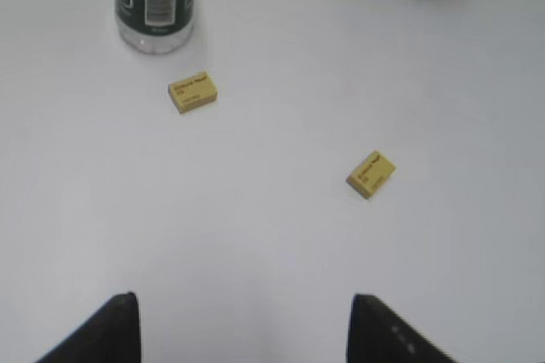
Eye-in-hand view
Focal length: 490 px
| horizontal and vertical end effector correction for the bottle located at (155, 7) | 5.6 cm left; 7.6 cm up |
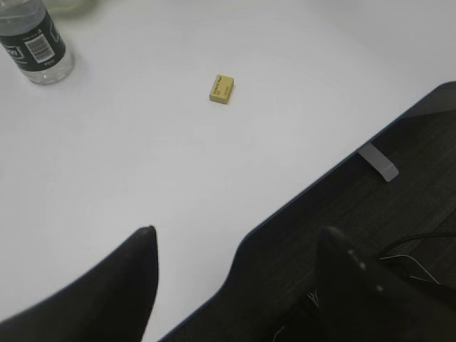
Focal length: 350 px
| horizontal and vertical end effector correction for the bottle located at (30, 38) | 19.7 cm left; 5.9 cm up |
